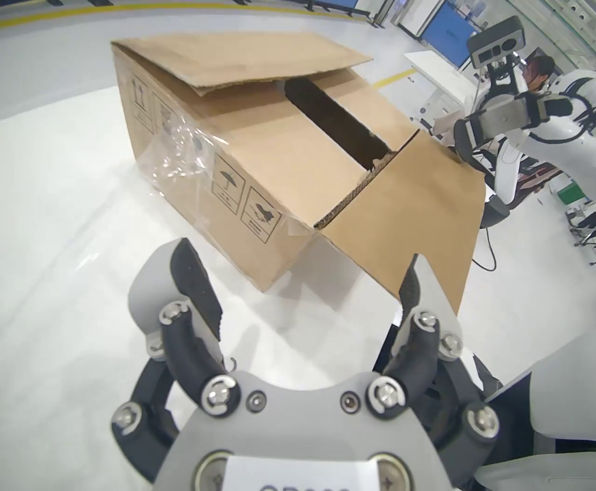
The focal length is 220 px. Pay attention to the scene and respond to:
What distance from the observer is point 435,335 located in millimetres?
78

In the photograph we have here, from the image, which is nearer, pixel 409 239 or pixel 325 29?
pixel 409 239

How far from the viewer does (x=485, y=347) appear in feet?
4.429

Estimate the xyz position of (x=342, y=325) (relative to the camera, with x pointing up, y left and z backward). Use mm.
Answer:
(-113, -55, -314)

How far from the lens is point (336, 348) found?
0.294 meters

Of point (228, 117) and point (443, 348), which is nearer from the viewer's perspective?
point (443, 348)

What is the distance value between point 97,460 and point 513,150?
2.140 metres

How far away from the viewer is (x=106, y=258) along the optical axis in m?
0.238

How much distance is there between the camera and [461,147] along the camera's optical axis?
0.989ft

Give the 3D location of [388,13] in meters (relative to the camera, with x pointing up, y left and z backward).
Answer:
(4.798, -1.730, -4.213)

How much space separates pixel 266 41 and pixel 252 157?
7.68 inches

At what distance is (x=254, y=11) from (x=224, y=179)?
332.9 centimetres

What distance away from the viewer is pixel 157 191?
11.64 inches

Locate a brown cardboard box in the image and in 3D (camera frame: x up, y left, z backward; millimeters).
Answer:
(279, 153), at (78, 21, -187)

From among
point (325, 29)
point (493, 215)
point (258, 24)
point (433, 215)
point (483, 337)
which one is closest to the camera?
point (433, 215)

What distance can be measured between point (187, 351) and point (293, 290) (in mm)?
244

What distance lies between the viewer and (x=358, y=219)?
0.180m

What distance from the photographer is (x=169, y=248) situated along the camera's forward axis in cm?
9.6
